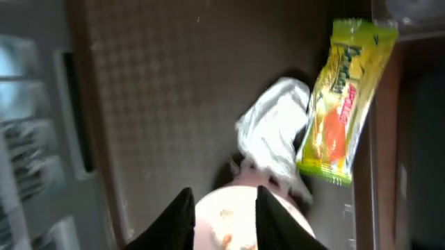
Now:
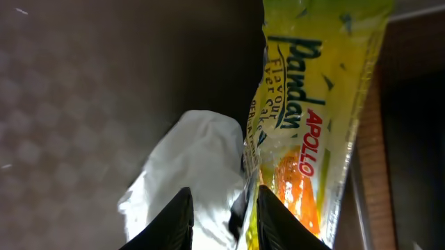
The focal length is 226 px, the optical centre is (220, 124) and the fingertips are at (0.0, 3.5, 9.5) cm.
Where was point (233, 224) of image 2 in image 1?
[295, 143]
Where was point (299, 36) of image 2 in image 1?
[350, 44]
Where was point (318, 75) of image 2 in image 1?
[358, 65]
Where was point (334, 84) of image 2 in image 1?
[365, 71]
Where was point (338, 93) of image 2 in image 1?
[366, 75]
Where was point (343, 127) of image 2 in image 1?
[366, 94]
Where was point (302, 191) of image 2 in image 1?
[338, 133]
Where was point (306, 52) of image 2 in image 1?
[353, 52]
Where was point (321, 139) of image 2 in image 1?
[354, 101]
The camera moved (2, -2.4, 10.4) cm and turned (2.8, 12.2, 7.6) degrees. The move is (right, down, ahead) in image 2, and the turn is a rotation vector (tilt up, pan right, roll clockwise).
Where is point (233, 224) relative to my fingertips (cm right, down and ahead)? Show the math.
Same point in image 1: (295, 143)
Lens distortion: small
Without the rotation = (295, 143) rotated by (-2.8, -12.2, -7.6) degrees = (247, 146)
Shift in y = 146 - 224 = -78 px
Pixels from centre = 146 - 124 = 22 px
Depth = (focal length · move down - pixels from centre · move ahead) / shift = (226 · (-2.4) - 22 · 10.4) / (-78) = (-542.4 - 228.8) / (-78) = -771.2 / (-78) = 9.9 cm
Right of the camera = (x - centre x) · depth / focal length = (233 - 220) · 9.9 / 226 = 0.6 cm
Down from the camera = (y - centre y) · depth / focal length = (224 - 124) · 9.9 / 226 = 4.4 cm
From the fingertips = (right, down, depth) - fingertips = (0.6, 4.4, 9.9) - (0.0, 3.5, 9.5) = (0.6, 0.9, 0.4) cm
Would the fingertips close on that exact spot? maybe
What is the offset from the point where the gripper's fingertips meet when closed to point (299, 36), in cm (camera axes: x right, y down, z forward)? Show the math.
Same point in image 1: (350, 44)
Lens distortion: small, but there's too little parallax to triangulate reliably
Depth ≈ 8.8 cm
Right of the camera = (x - centre x) · depth / focal length = (299 - 220) · 8.8 / 226 = 3.1 cm
Down from the camera = (y - centre y) · depth / focal length = (36 - 124) · 8.8 / 226 = -3.4 cm
From the fingertips = (right, down, depth) - fingertips = (3.1, -3.4, 8.8) - (0.0, 3.5, 9.5) = (3.1, -6.9, -0.7) cm
Would the fingertips close on that exact spot? no
